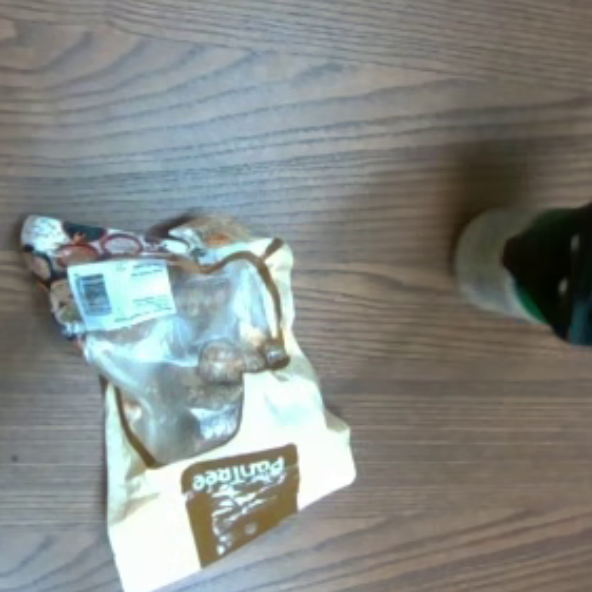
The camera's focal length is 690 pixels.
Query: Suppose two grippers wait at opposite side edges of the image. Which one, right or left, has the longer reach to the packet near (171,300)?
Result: right
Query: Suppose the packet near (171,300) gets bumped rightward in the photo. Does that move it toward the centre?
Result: yes
